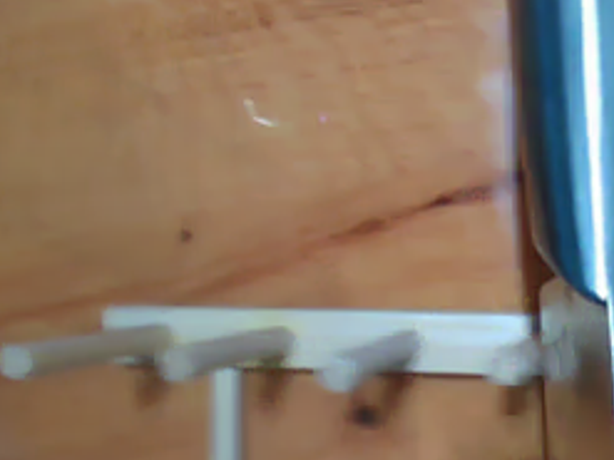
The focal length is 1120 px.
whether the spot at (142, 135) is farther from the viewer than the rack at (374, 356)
Yes.
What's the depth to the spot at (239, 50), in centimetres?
39.9 centimetres.
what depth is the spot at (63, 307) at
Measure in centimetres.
41.1 centimetres.
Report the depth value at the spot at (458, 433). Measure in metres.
0.370 metres.
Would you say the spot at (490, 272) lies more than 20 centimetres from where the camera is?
Yes.
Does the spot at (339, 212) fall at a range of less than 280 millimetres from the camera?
No.
